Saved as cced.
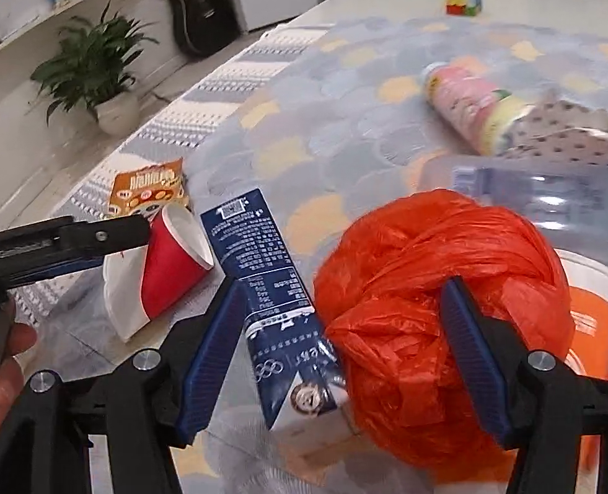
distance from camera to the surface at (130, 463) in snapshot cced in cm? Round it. That's 5 centimeters.
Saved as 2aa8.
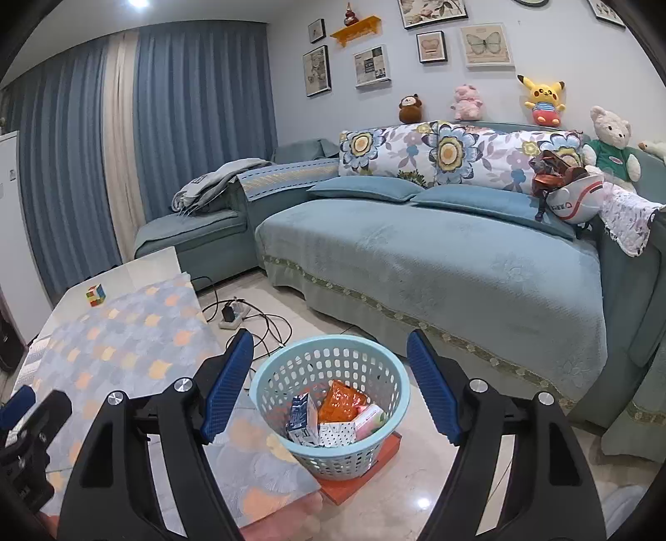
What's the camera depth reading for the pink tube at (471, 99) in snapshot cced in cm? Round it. Estimated at 23 centimeters.
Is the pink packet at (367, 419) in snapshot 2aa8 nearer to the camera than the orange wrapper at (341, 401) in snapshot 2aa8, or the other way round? The pink packet is closer to the camera.
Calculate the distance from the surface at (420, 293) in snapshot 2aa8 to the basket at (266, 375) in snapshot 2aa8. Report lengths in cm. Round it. Somewhere around 46 centimeters.
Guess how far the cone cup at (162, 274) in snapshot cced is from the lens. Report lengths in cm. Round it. I'd estimate 22 centimeters.
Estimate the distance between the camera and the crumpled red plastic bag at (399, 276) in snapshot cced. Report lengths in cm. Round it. Roughly 12 centimeters.
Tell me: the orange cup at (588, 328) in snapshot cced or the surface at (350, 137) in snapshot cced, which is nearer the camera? The orange cup at (588, 328) in snapshot cced is the nearer one.
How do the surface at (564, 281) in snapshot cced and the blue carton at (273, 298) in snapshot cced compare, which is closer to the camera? Going with the surface at (564, 281) in snapshot cced.
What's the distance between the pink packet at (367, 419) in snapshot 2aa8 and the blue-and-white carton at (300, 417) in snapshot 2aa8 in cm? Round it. ~13 centimeters
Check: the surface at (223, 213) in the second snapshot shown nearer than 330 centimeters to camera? Yes
